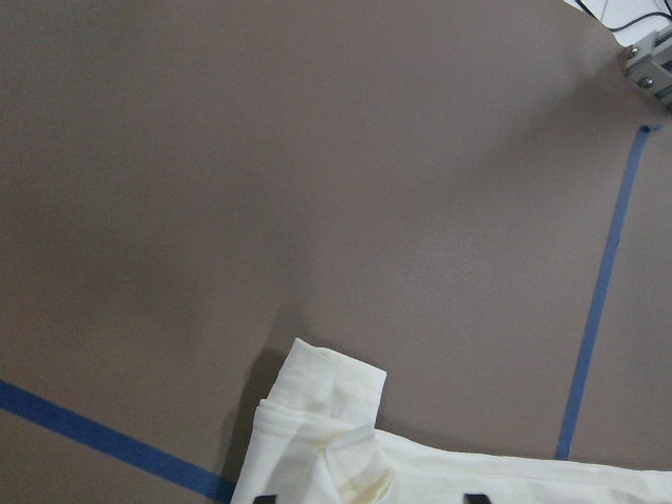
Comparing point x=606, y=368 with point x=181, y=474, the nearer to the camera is point x=181, y=474.
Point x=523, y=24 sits 14.1 inches from the camera.
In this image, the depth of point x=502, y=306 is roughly 11.7 inches.
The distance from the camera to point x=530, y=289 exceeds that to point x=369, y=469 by 2.5 inches.
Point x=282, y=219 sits 10.3 inches from the camera.
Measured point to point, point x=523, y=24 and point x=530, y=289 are 7.8 inches apart.
